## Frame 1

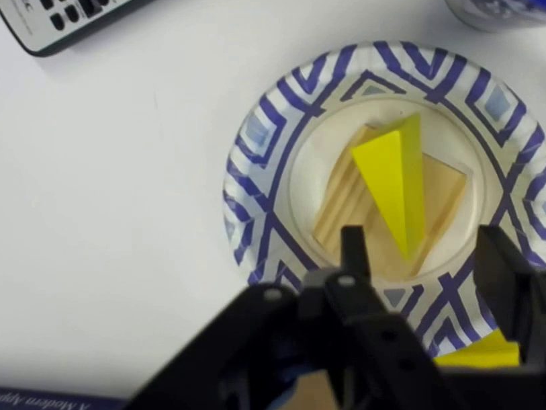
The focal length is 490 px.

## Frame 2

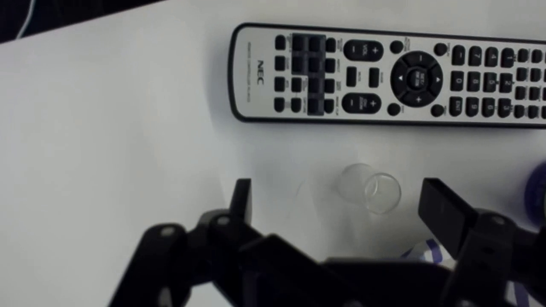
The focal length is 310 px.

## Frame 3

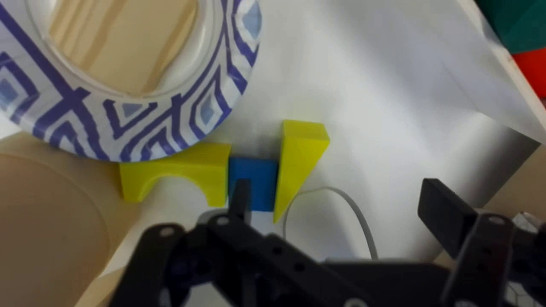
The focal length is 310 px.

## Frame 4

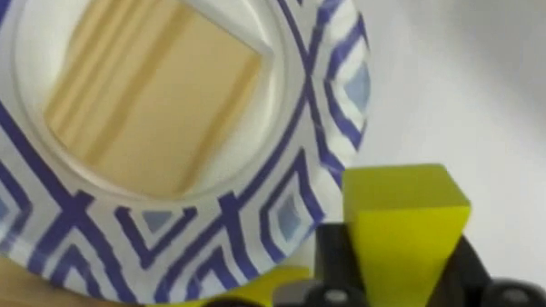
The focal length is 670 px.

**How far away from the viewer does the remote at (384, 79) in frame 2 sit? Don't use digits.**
eighteen centimetres

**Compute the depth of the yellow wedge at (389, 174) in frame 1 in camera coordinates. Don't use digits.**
twenty-two centimetres

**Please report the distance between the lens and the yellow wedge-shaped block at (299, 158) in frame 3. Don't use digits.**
eighteen centimetres

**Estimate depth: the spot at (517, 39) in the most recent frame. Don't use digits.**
twenty-four centimetres

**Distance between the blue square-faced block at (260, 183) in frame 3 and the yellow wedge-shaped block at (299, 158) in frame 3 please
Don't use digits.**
three centimetres

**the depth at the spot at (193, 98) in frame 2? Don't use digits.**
eighteen centimetres

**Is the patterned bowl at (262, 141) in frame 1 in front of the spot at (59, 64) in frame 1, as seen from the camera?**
yes

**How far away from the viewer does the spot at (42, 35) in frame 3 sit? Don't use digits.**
seventeen centimetres

